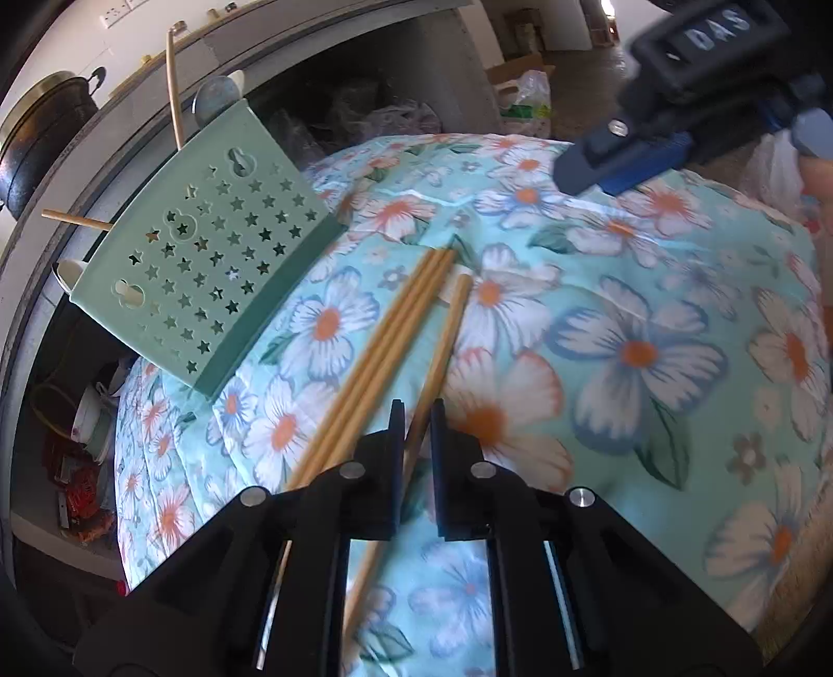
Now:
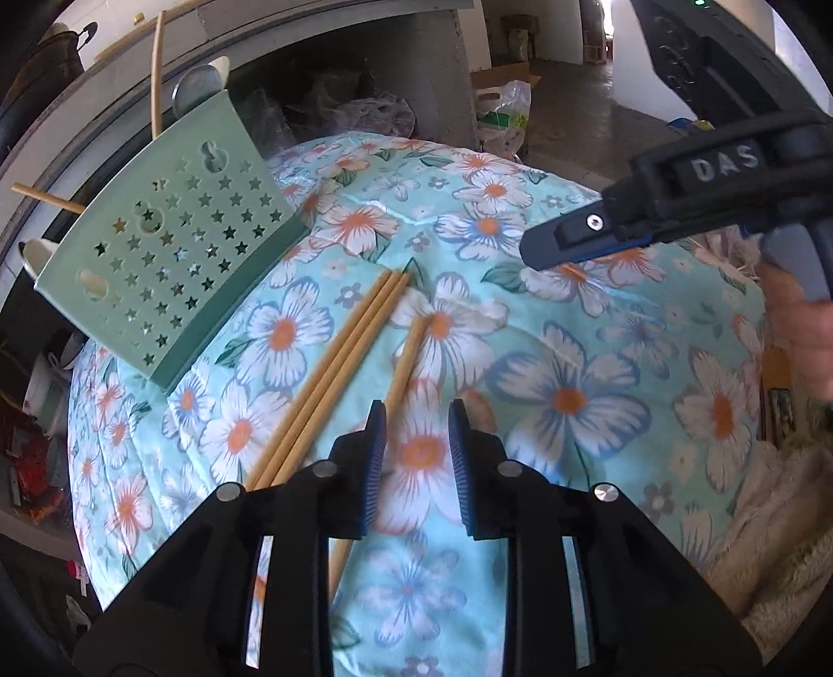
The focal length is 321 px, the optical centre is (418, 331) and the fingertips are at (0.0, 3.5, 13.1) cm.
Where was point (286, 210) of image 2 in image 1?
[321, 209]
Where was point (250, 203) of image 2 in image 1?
[284, 205]
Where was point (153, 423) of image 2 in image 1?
[198, 431]
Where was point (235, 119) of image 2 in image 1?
[258, 125]
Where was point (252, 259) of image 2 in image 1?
[292, 259]
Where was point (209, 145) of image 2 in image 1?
[234, 151]
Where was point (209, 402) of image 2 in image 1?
[252, 402]
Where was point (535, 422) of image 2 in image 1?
[605, 379]
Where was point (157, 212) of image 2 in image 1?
[189, 219]
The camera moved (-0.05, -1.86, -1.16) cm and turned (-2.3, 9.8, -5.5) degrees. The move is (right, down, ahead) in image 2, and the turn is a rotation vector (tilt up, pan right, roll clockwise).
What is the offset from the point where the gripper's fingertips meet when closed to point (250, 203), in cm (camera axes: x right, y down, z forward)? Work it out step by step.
Same point in image 1: (284, 205)
Lens distortion: noticeable, but triangulation still works here
Without the rotation = (284, 205) rotated by (2.3, -9.8, 5.5) degrees = (226, 161)
Parallax in y = 161 - 203 = -42 px
Pixels from centre = 161 - 331 = -170 px
Depth = (focal length * move down - pixels from centre * move ahead) / parallax = (321 * (-1.86) - (-170) * (-1.16)) / (-42) = (-597.06 - 197.2) / (-42) = -794.26 / (-42) = 18.9 cm
Right of the camera ~ -11.8 cm
Down from the camera ~ -8.9 cm
Offset = (right, down, depth) - fingertips = (-11.8, -8.9, 18.9) - (0.0, 3.5, 13.1) = (-11.8, -12.4, 5.8) cm
Between the fingers? no
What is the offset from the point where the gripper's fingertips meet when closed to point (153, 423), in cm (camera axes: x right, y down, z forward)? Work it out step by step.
Same point in image 1: (198, 431)
Lens distortion: too large to triangulate
Depth ~ 16.8 cm
Right of the camera ~ -19.5 cm
Down from the camera ~ 6.8 cm
Offset = (right, down, depth) - fingertips = (-19.5, 6.8, 16.8) - (0.0, 3.5, 13.1) = (-19.5, 3.3, 3.7) cm
Between the fingers? no
